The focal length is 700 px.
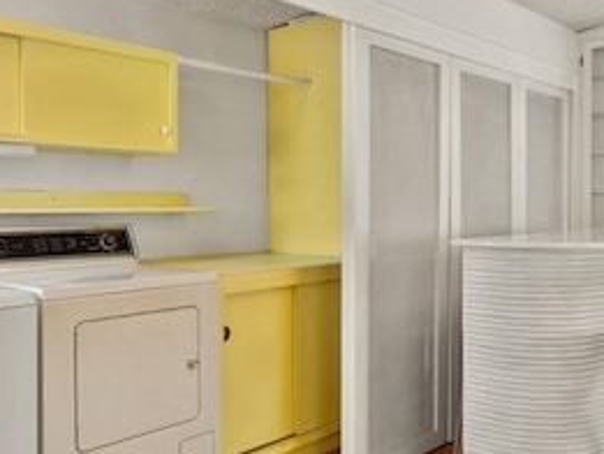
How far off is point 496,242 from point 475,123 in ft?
4.10

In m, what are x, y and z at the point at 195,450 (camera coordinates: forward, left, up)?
(2.73, 0.40, -0.85)

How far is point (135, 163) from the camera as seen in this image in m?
3.29

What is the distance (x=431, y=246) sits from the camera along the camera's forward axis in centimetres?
340

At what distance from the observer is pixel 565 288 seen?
2.50 m

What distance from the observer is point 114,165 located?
3212 mm

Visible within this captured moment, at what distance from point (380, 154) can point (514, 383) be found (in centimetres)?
113

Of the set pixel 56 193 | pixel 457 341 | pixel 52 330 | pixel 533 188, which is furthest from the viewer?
pixel 533 188

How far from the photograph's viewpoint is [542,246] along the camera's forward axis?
8.04 feet

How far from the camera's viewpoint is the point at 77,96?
280 cm

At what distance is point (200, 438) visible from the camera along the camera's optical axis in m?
2.74

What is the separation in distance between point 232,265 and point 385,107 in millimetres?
984

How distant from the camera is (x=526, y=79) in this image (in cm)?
405

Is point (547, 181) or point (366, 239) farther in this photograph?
point (547, 181)

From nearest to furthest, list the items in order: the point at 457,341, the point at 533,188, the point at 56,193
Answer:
the point at 56,193 → the point at 457,341 → the point at 533,188

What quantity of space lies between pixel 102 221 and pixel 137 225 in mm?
183

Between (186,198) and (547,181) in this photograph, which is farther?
(547,181)

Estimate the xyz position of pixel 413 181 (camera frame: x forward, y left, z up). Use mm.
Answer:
(3267, -532, 216)

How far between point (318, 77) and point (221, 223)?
90cm

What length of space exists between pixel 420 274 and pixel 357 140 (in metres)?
0.79

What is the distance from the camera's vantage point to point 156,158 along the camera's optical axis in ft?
11.1

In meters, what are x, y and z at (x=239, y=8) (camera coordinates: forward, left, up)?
(3.40, 0.30, 1.07)

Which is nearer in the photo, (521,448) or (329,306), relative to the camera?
(521,448)
